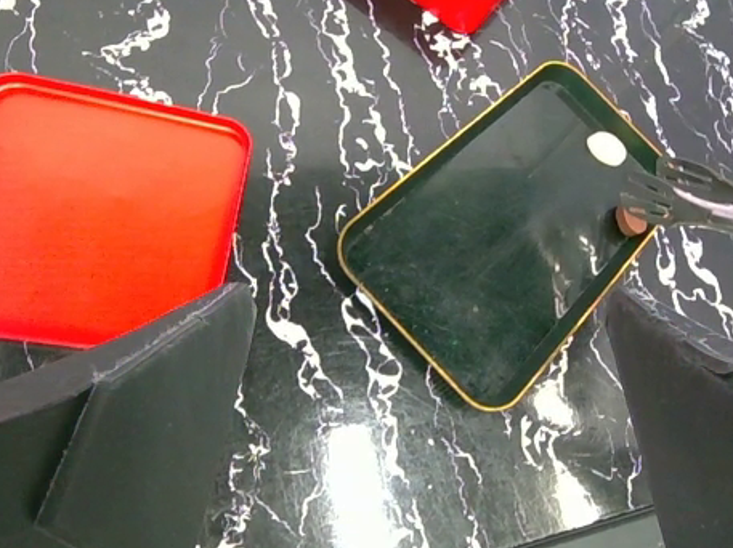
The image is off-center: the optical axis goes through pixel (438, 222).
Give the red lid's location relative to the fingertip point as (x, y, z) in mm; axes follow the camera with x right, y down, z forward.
[-246, -28, 281]
